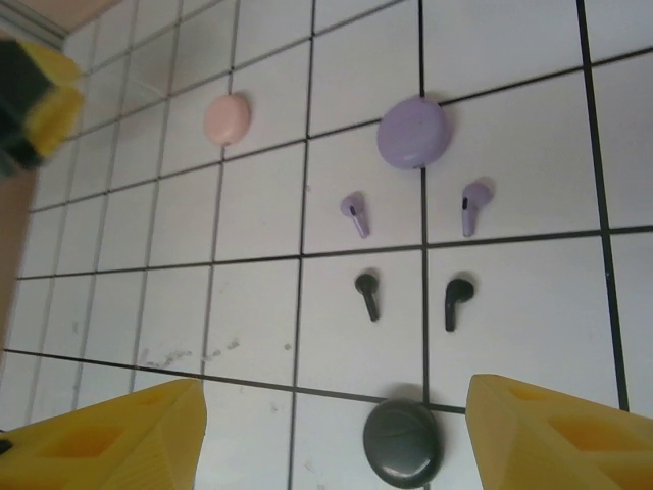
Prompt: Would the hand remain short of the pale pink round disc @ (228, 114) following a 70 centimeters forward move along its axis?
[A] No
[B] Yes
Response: [A]

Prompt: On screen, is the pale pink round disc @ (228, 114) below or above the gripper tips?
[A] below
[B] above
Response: [B]

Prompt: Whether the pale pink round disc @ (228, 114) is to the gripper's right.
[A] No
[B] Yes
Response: [A]

